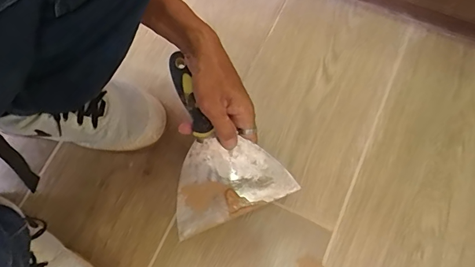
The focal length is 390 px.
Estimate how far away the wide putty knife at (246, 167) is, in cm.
44.7
